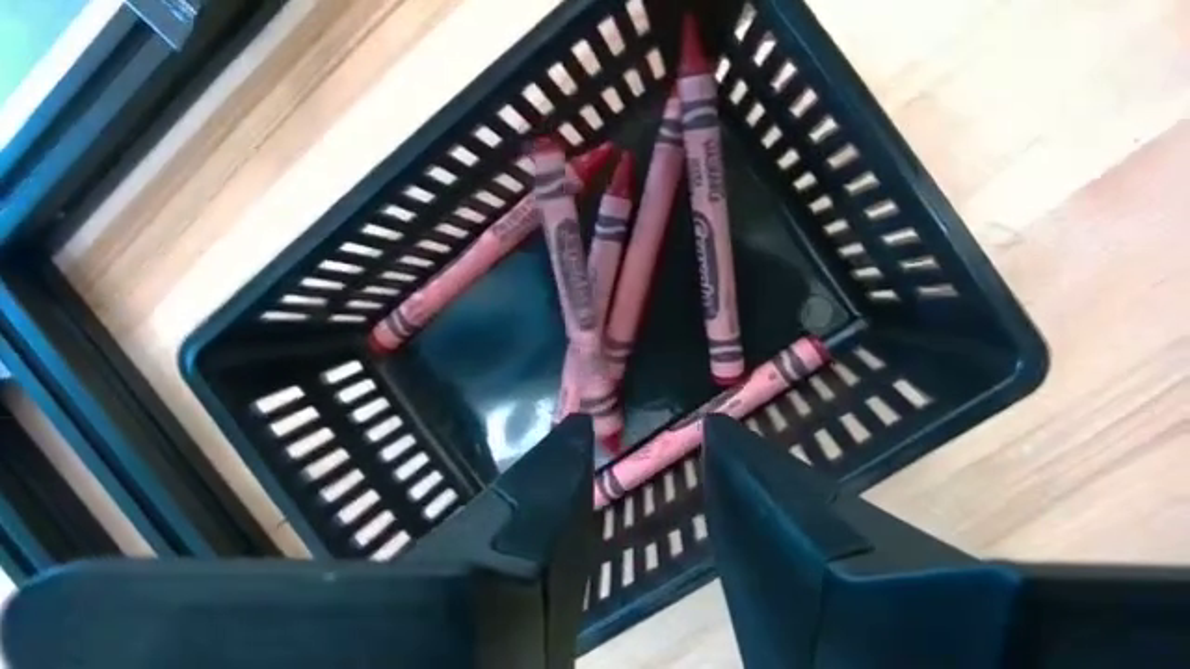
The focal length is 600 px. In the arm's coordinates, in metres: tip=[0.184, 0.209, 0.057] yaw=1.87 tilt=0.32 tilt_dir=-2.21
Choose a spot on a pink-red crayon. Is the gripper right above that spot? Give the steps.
Pink-red crayon: at (506, 233)
Going straight down, the gripper lands at: (677, 384)
Gap right in the image: about -0.047 m
Gap up in the image: about 0.043 m
Image right, in the arm's axes = (cos(yaw), sin(yaw)) = (cos(1.87), sin(1.87)) = (-0.295, 0.956)
Image up, in the arm's axes = (-sin(yaw), cos(yaw)) = (-0.956, -0.295)
Move = gap right * image right + gap up * image up = -0.047 * (-0.295, 0.956) + 0.043 * (-0.956, -0.295) = (-0.027, -0.058) m
Goal = tip + move = (0.184, 0.209) + (-0.027, -0.058) = (0.157, 0.151) m
Length of the move = sqrt((-0.027)^2 + (-0.058)^2) = 0.064 m
Lined up (within 0.02 m)? 0.064 >= 0.02, so no
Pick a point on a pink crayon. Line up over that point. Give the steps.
Pink crayon: at (794, 363)
Going straight down, the gripper lands at: (677, 384)
Gap right in the image: about 0.031 m
Gap up in the image: about 0.008 m
Image right, in the arm's axes = (cos(yaw), sin(yaw)) = (cos(1.87), sin(1.87)) = (-0.295, 0.956)
Image up, in the arm's axes = (-sin(yaw), cos(yaw)) = (-0.956, -0.295)
Move = gap right * image right + gap up * image up = 0.031 * (-0.295, 0.956) + 0.008 * (-0.956, -0.295) = (-0.017, 0.027) m
Goal = tip + move = (0.184, 0.209) + (-0.017, 0.027) = (0.167, 0.236) m
Length of the move = sqrt((-0.017)^2 + 0.027^2) = 0.032 m
Lined up before moving (within 0.02 m)? 0.032 >= 0.02, so no
